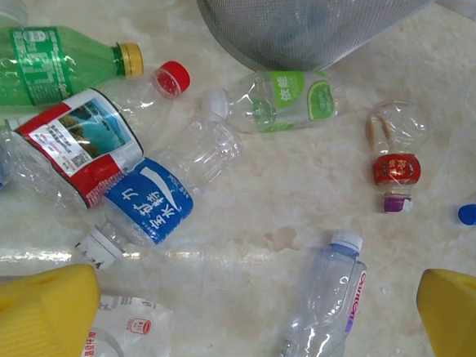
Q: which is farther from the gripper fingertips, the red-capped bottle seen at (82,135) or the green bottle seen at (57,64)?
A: green bottle
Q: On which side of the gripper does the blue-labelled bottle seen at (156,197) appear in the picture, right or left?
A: left
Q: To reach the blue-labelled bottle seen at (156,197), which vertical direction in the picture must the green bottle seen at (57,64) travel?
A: down
